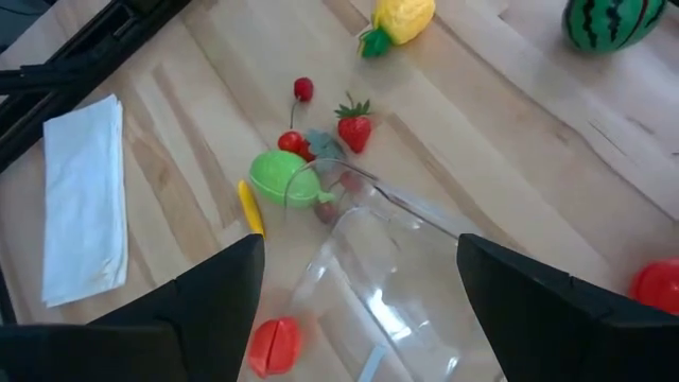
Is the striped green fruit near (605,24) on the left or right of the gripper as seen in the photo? right
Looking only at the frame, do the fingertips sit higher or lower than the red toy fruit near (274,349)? Higher.
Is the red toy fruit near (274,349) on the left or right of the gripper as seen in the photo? left
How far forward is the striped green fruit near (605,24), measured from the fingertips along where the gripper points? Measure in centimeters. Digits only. 18.5
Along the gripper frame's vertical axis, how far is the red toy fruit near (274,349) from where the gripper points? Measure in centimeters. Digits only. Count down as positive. 15.8
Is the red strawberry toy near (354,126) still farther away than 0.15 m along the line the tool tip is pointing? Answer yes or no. Yes.
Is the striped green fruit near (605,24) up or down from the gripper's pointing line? up
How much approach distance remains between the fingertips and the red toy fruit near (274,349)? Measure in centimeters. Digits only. 11.5
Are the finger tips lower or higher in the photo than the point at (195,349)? Higher.
